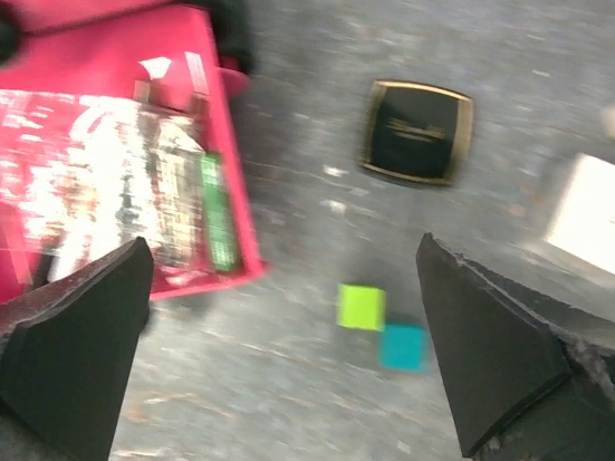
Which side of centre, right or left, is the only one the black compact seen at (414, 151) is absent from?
left

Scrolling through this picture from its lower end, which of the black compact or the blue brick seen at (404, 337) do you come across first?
the blue brick

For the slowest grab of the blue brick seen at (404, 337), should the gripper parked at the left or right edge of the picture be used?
left

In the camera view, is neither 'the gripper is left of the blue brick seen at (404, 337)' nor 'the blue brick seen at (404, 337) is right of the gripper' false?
yes

